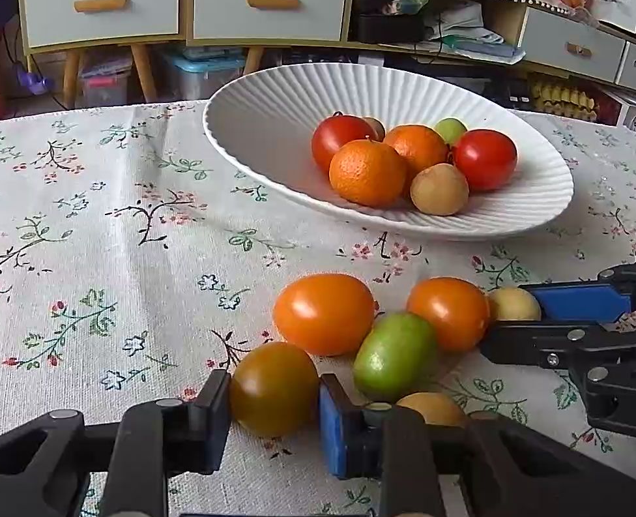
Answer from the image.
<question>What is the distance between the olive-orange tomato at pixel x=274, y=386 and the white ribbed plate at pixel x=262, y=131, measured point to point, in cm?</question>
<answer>17.1 cm</answer>
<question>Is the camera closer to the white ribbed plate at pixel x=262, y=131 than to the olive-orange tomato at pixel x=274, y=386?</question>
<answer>no</answer>
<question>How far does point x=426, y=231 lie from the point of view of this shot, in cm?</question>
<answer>18.1 cm</answer>
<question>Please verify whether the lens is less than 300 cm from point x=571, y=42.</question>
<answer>yes</answer>
